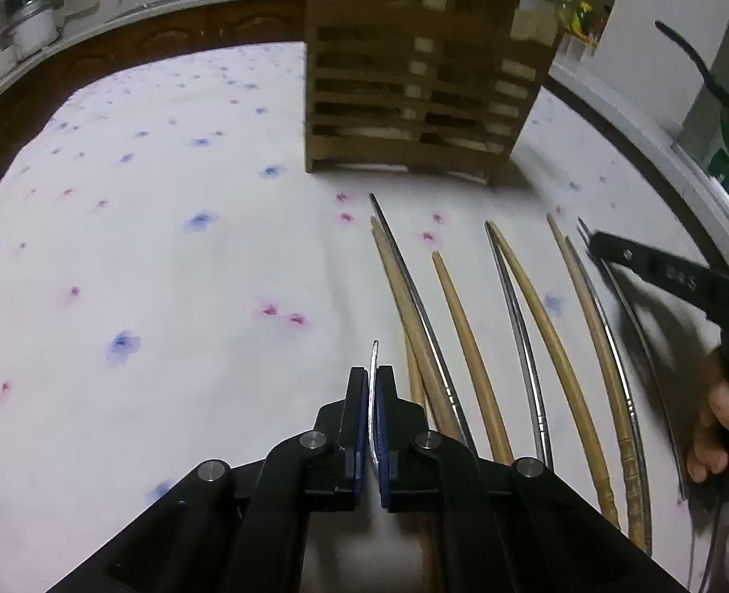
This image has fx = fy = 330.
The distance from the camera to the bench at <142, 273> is 144 mm.
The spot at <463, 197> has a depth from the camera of 209 mm.
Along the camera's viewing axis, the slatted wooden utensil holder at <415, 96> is 166 mm out.
